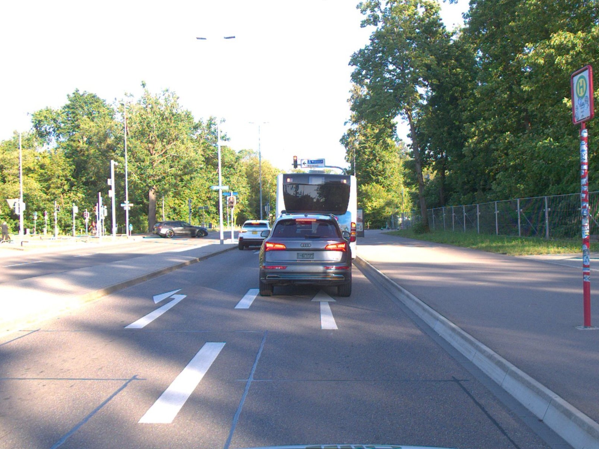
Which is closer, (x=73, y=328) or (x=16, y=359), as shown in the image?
(x=16, y=359)

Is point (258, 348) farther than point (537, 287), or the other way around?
point (537, 287)

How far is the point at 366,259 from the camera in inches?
814

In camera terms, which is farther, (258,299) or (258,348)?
(258,299)

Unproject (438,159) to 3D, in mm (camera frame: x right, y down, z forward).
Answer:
(12179, -5441, 52577)

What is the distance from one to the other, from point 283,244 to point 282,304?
114 cm

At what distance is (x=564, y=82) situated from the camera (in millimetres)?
26729

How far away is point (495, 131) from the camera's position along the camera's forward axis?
116 ft

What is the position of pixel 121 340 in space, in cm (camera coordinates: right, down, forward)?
(-224, 139, 773)

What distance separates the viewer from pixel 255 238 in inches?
1261

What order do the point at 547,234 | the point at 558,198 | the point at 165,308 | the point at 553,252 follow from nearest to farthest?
the point at 165,308 → the point at 553,252 → the point at 547,234 → the point at 558,198

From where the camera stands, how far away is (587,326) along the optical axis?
24.1 ft

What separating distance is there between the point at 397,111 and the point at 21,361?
42.3m

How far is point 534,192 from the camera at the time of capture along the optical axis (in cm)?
2982

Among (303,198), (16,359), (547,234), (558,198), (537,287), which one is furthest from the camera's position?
(558,198)

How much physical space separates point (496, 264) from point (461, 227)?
2512 centimetres

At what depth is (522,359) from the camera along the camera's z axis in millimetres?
5929

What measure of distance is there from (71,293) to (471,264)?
10.6 metres

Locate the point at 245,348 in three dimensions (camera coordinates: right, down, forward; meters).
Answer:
(-0.64, 1.40, 7.17)

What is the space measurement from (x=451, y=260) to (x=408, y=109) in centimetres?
2897

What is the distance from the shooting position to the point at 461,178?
44.2m

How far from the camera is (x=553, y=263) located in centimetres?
1611

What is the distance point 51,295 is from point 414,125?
37576mm
